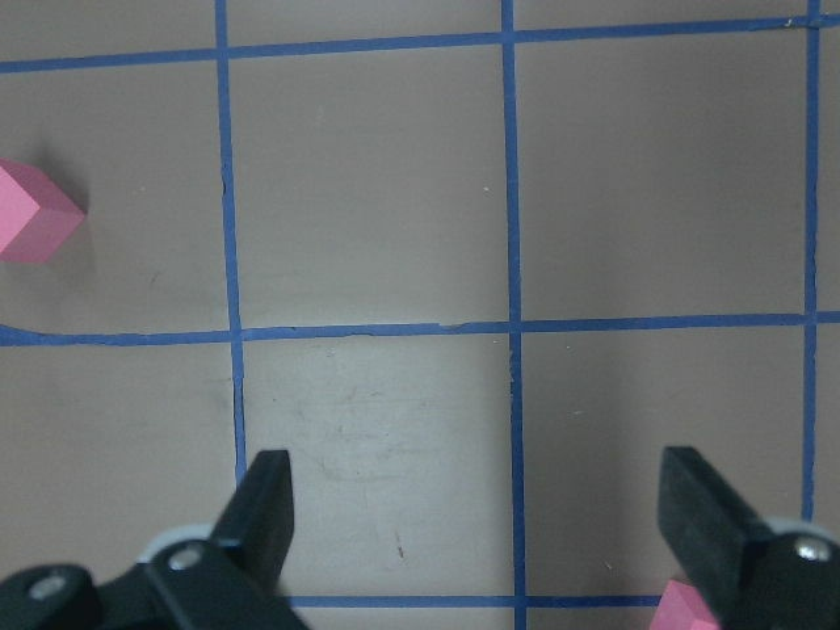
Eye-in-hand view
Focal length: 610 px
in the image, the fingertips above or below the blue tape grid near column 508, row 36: below
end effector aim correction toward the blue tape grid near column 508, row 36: 43 millimetres to the right and 189 millimetres up
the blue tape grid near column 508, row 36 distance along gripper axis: 386 millimetres
